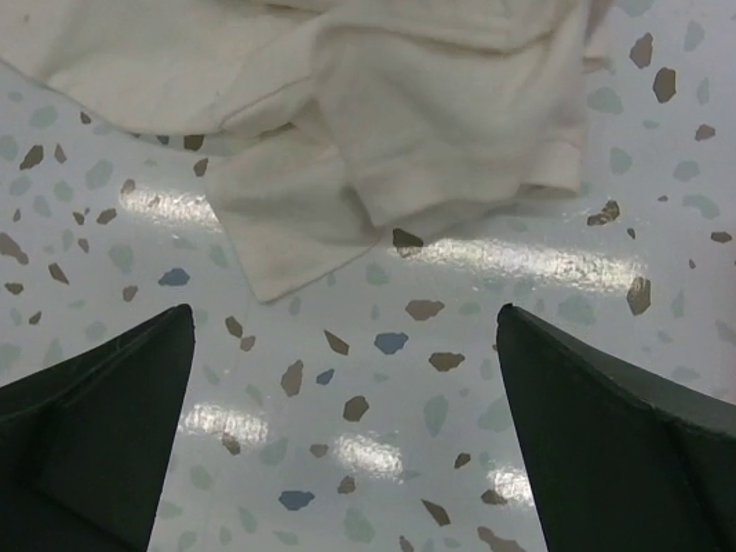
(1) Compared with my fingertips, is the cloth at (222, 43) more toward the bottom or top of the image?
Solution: The cloth at (222, 43) is nearer the top of the image than the fingertips.
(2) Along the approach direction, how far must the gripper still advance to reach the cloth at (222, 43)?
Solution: Around 23.8 centimeters forward.
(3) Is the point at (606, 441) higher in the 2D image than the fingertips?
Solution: No.
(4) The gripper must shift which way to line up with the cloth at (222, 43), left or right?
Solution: Left, I think.
